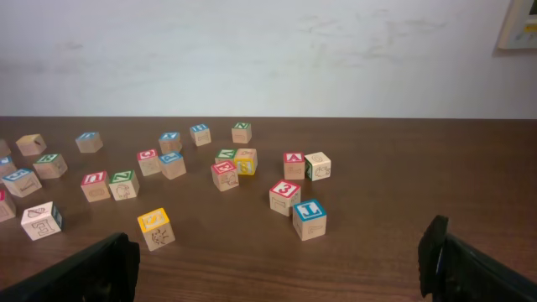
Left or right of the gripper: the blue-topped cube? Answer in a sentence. The blue-topped cube lies to the gripper's right.
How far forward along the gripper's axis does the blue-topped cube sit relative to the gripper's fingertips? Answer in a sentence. In the gripper's forward direction, the gap from the tips to the blue-topped cube measures 6.7 inches.
